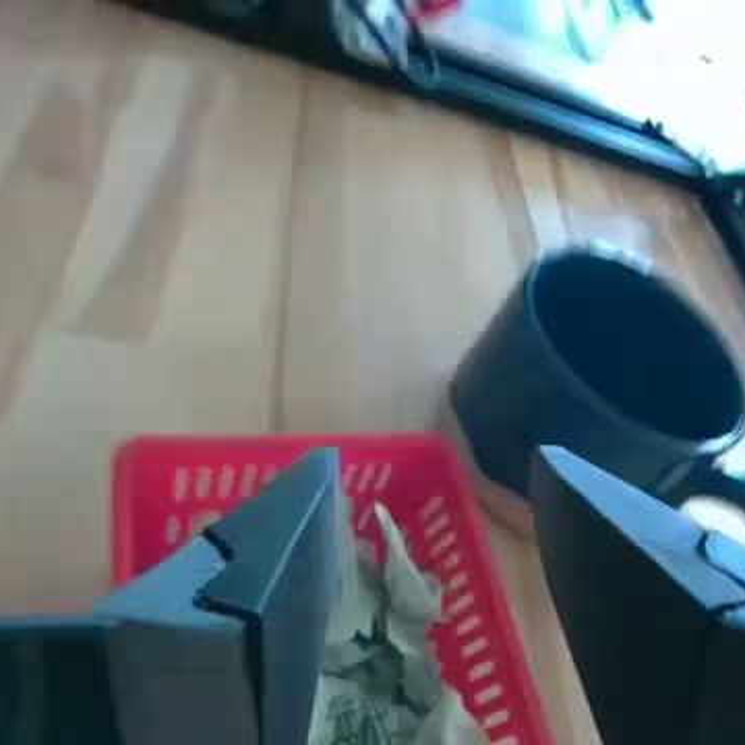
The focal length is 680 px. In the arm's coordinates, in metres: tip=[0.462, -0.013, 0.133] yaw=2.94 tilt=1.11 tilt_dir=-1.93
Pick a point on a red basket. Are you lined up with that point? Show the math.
Red basket: at (187, 477)
Where the gripper would land if lowered straight down: (281, 722)
Offset right in the image ≈ -0.044 m
Offset up in the image ≈ 0.055 m
Image right, in the arm's axes = (cos(yaw), sin(yaw)) = (cos(2.94), sin(2.94)) = (-0.980, 0.200)
Image up, in the arm's axes = (-sin(yaw), cos(yaw)) = (-0.200, -0.980)
Move = offset right × image right + offset up × image up = -0.044 × (-0.980, 0.200) + 0.055 × (-0.200, -0.980) = (0.032, -0.063) m
New position = tip + move = (0.462, -0.013) + (0.032, -0.063) = (0.494, -0.076) m
Length of the move = √(0.032² + (-0.063)²) = 0.071 m
Lined up (within 0.02 m)? 0.071 ≥ 0.02, so no
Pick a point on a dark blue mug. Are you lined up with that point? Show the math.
Dark blue mug: at (578, 383)
Where the gripper would land if lowered straight down: (281, 722)
Offset right in the image ≈ 0.081 m
Offset up in the image ≈ 0.097 m
Image right, in the arm's axes = (cos(yaw), sin(yaw)) = (cos(2.94), sin(2.94)) = (-0.980, 0.200)
Image up, in the arm's axes = (-sin(yaw), cos(yaw)) = (-0.200, -0.980)
Move = offset right × image right + offset up × image up = 0.081 × (-0.980, 0.200) + 0.097 × (-0.200, -0.980) = (-0.099, -0.079) m
New position = tip + move = (0.462, -0.013) + (-0.099, -0.079) = (0.363, -0.092) m
Length of the move = √((-0.099)² + (-0.079)²) = 0.127 m
Lined up (within 0.02 m)? 0.127 ≥ 0.02, so no
